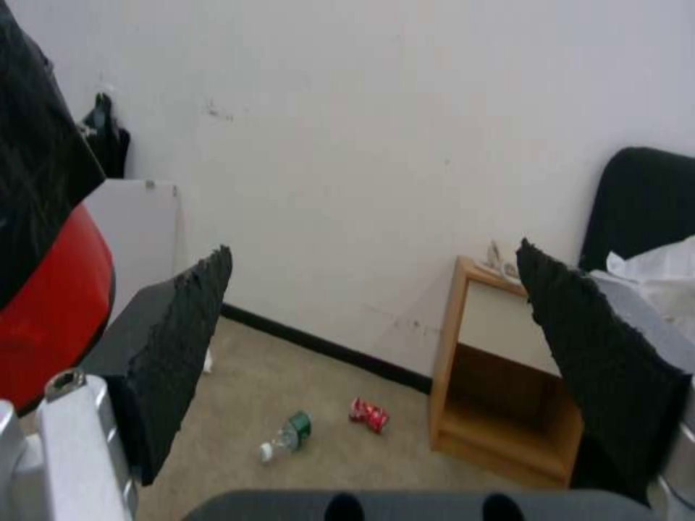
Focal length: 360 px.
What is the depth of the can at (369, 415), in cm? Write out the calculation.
True span ≈ 12.2 cm
Opposite edges: (350, 406), (386, 424)
Apparent span = sqrt((386 - 350)^2 + (424 - 406)^2) = 40 px
Depth = focal length * true span / apparent span = 360 * 12.2 / 40 = 109.8 cm
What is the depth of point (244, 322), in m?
1.576
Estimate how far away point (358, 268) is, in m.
1.455
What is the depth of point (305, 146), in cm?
145.8
